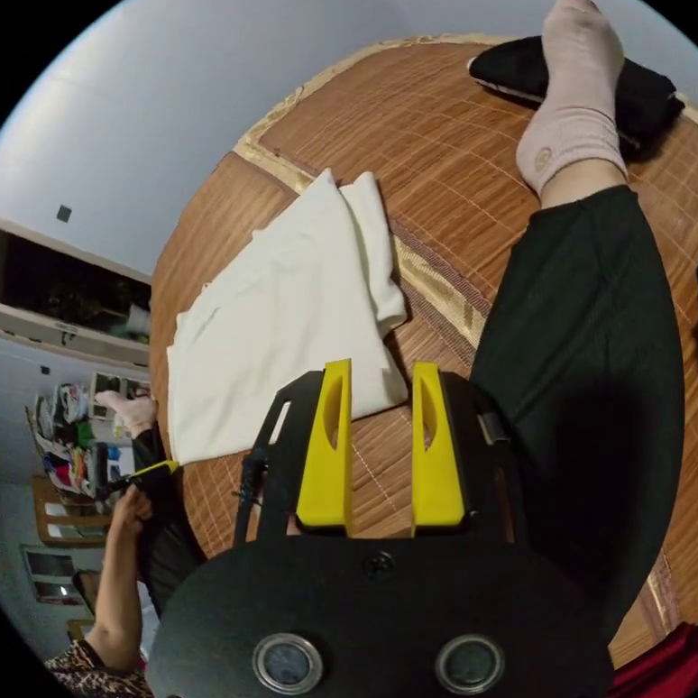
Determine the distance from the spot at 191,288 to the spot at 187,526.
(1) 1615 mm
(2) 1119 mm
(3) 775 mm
(3) 775 mm

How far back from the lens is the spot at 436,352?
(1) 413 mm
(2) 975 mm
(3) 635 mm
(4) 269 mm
(4) 269 mm

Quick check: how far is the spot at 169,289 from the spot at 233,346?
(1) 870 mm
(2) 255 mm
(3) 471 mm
(1) 870 mm

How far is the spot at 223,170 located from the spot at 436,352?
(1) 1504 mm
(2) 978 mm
(1) 1504 mm

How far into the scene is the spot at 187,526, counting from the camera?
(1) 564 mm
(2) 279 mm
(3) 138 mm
(1) 564 mm

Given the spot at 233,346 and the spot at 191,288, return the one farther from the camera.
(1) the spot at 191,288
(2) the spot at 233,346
(1) the spot at 191,288

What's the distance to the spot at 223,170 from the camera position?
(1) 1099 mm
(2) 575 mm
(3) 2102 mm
(1) 1099 mm

